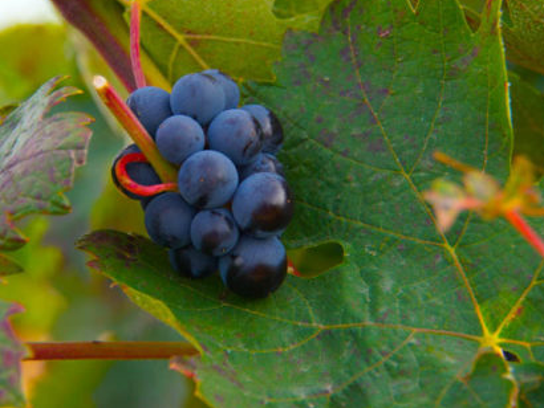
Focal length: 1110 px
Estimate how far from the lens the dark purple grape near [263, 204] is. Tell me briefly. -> That's 23.6 centimeters.
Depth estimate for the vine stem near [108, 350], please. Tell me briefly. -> The vine stem near [108, 350] sits about 26.8 centimeters away.
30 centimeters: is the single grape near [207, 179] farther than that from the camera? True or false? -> False
